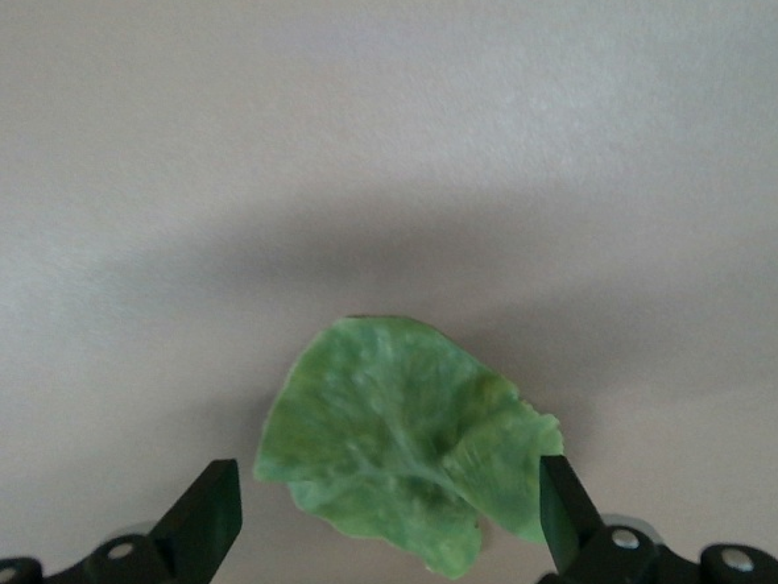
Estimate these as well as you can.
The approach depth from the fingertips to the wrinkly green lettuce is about four centimetres.
